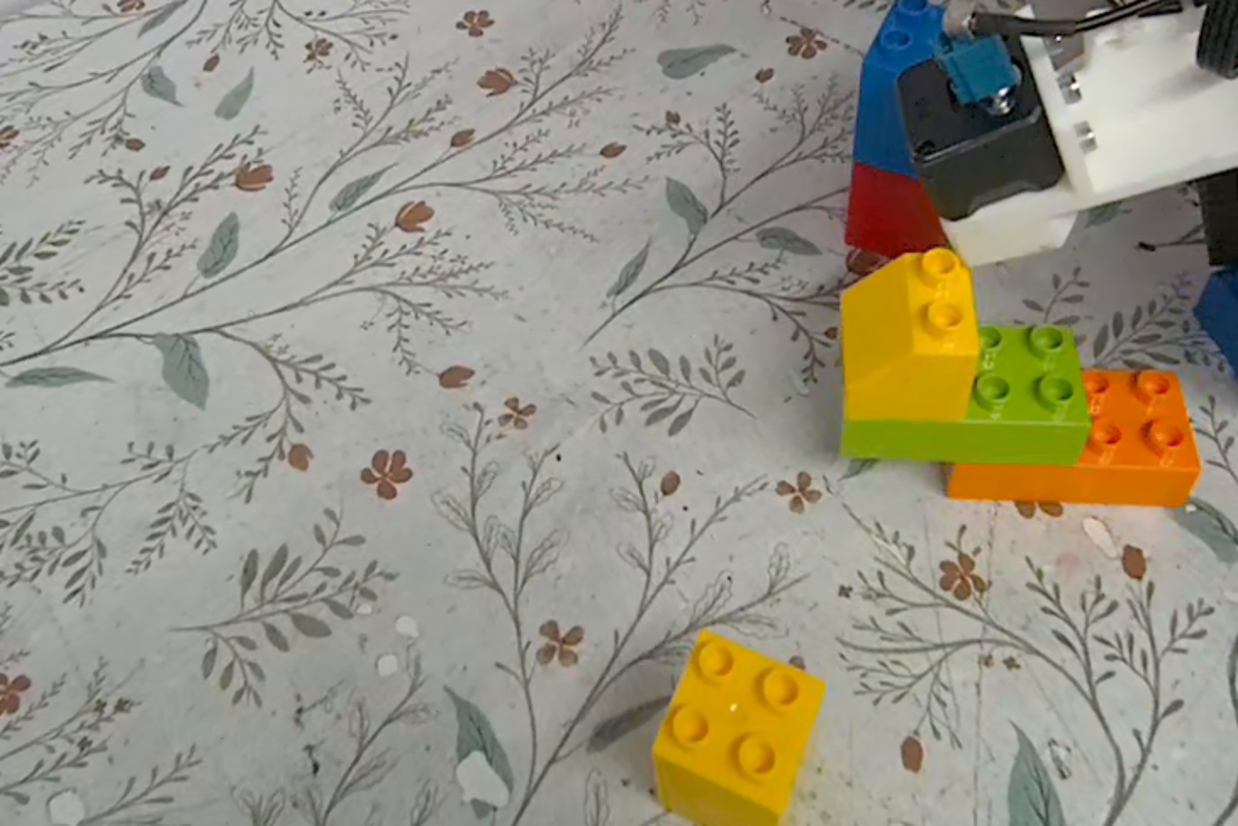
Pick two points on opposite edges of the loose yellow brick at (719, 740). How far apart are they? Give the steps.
True size ≈ 3.2 cm
Opposite edges: (663, 718), (800, 772)
Size in pixels = √((800 - 663)² + (772 - 718)²) = 147 px
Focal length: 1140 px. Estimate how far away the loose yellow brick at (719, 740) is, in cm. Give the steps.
Depth = focal length · true size / size in pixels = 1140 · 3.2 / 147 = 24.8 cm
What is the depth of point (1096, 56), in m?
0.270
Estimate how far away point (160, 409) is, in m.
0.389
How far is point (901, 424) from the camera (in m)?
0.314
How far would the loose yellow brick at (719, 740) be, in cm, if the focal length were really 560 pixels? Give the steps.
Depth = focal length · true size / size in pixels = 560 · 3.2 / 147 = 12.2 cm
